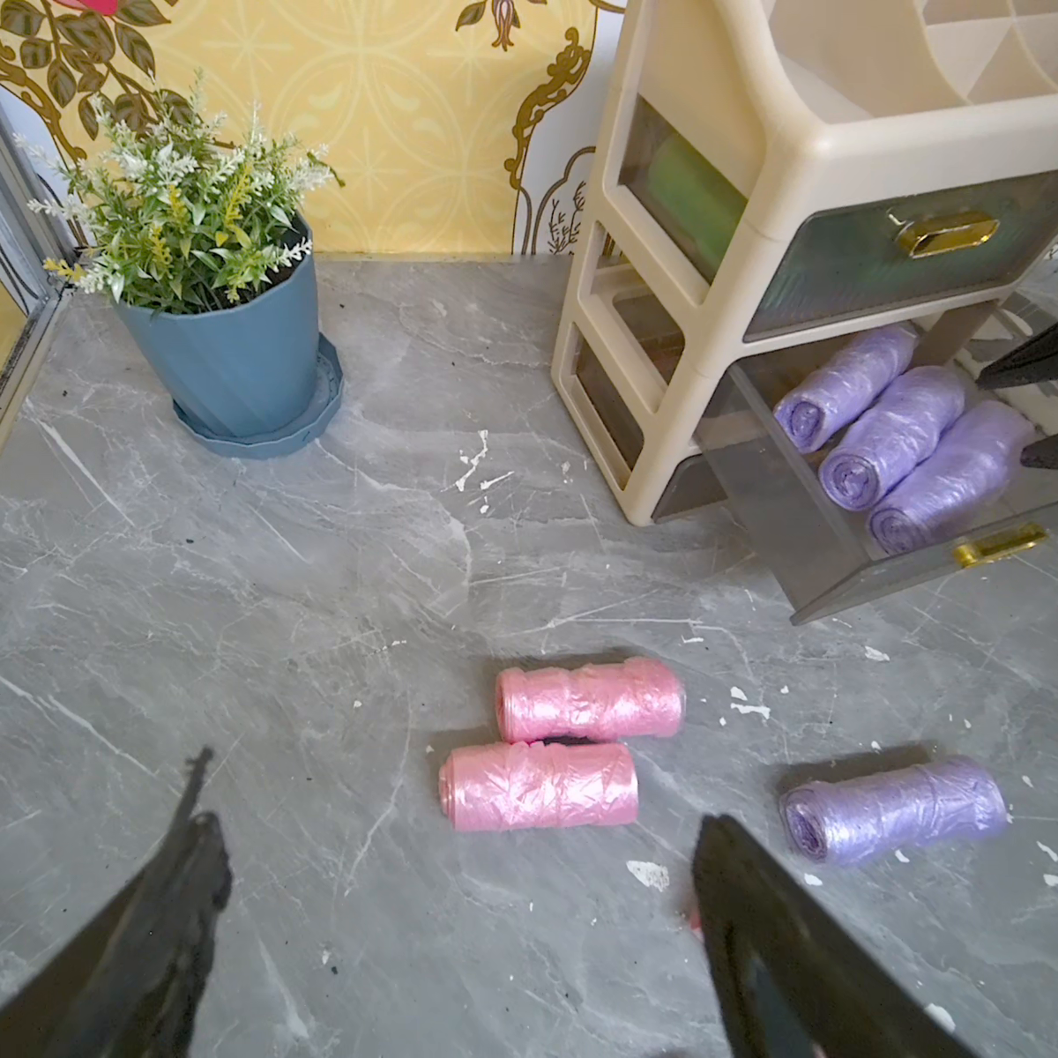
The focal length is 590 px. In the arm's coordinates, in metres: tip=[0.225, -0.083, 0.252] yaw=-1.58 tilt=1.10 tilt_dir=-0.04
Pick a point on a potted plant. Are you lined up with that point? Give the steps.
Potted plant: at (186, 207)
Going straight down, the gripper lands at: (424, 930)
Gap right in the picture ≈ -0.141 m
Gap up in the picture ≈ 0.296 m
Picture right, in the arm's axes = (cos(yaw), sin(yaw)) = (cos(-1.58), sin(-1.58)) = (-0.009, -1.000)
Picture up, in the arm's axes = (-sin(yaw), cos(yaw)) = (1.000, -0.009)
Move = gap right * picture right + gap up * picture up = -0.141 * (-0.009, -1.000) + 0.296 * (1.000, -0.009) = (0.297, 0.138) m
Goal = tip + move = (0.225, -0.083) + (0.297, 0.138) = (0.522, 0.055) m
Length of the move = sqrt(0.297^2 + 0.138^2) = 0.327 m
Lined up (within 0.02 m)? 0.327 >= 0.02, so no
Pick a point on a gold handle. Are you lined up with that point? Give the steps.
Gold handle: at (950, 233)
Going straight down, the gripper lands at: (424, 930)
Gap right in the picture ≈ 0.232 m
Gap up in the picture ≈ 0.244 m
Picture right, in the arm's axes = (cos(yaw), sin(yaw)) = (cos(-1.58), sin(-1.58)) = (-0.009, -1.000)
Picture up, in the arm's axes = (-sin(yaw), cos(yaw)) = (1.000, -0.009)
Move = gap right * picture right + gap up * picture up = 0.232 * (-0.009, -1.000) + 0.244 * (1.000, -0.009) = (0.242, -0.234) m
Goal = tip + move = (0.225, -0.083) + (0.242, -0.234) = (0.467, -0.317) m
Length of the move = sqrt(0.242^2 + (-0.234)^2) = 0.337 m
Lined up (within 0.02 m)? 0.337 >= 0.02, so no
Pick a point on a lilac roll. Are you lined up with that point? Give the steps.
Lilac roll: at (891, 438)
Going straight down, the gripper lands at: (424, 930)
Gap right in the picture ≈ 0.240 m
Gap up in the picture ≈ 0.199 m
Picture right, in the arm's axes = (cos(yaw), sin(yaw)) = (cos(-1.58), sin(-1.58)) = (-0.009, -1.000)
Picture up, in the arm's axes = (-sin(yaw), cos(yaw)) = (1.000, -0.009)
Move = gap right * picture right + gap up * picture up = 0.240 * (-0.009, -1.000) + 0.199 * (1.000, -0.009) = (0.197, -0.242) m
Goal = tip + move = (0.225, -0.083) + (0.197, -0.242) = (0.422, -0.325) m
Length of the move = sqrt(0.197^2 + (-0.242)^2) = 0.312 m
Lined up (within 0.02 m)? 0.312 >= 0.02, so no
